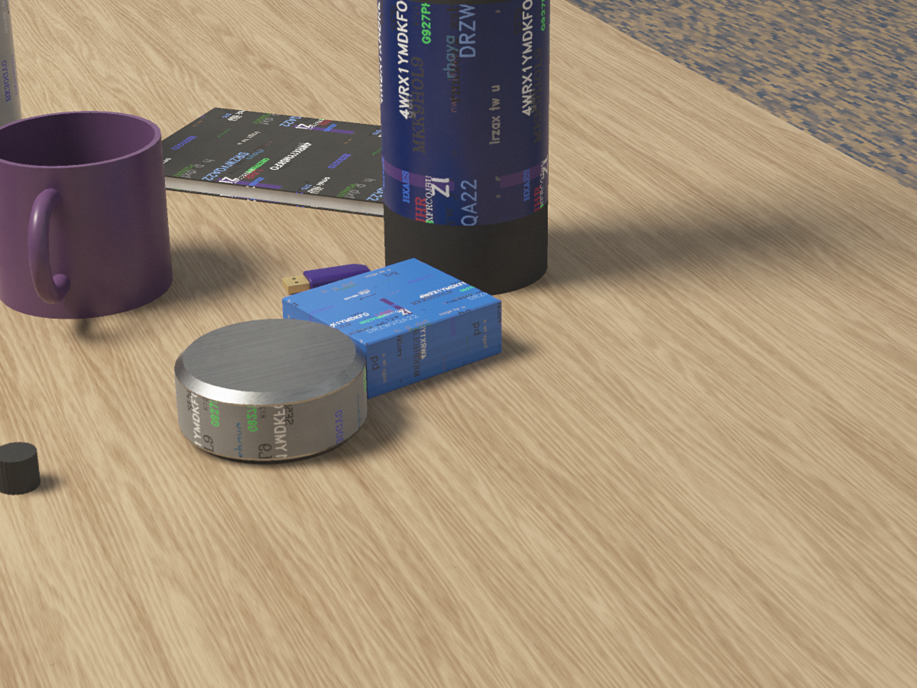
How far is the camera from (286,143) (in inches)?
46.69

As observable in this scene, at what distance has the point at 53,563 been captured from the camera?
75.1cm

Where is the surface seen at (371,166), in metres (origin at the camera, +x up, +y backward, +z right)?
(0.107, -1.145, -0.052)

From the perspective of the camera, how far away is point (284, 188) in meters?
1.11

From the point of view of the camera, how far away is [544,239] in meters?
1.00

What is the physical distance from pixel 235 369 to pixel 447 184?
0.609 feet

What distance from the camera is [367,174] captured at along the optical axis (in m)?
1.13

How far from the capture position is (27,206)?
0.94 metres

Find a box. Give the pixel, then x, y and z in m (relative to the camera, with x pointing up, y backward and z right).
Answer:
[406,321], at (0.011, -0.889, -0.025)

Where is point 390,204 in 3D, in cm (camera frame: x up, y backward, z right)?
(7.3, -99.1, -3.6)

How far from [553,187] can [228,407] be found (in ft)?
1.25

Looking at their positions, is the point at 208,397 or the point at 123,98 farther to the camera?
the point at 123,98

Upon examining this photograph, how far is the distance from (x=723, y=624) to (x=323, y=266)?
39.2cm

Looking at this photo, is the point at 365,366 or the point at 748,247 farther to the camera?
the point at 748,247

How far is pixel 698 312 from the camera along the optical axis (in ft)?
3.17

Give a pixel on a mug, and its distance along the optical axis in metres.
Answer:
(82, 215), 0.945 metres

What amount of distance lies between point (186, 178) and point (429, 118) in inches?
9.21

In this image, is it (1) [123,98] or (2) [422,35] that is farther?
(1) [123,98]

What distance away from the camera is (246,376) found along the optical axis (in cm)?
82.3
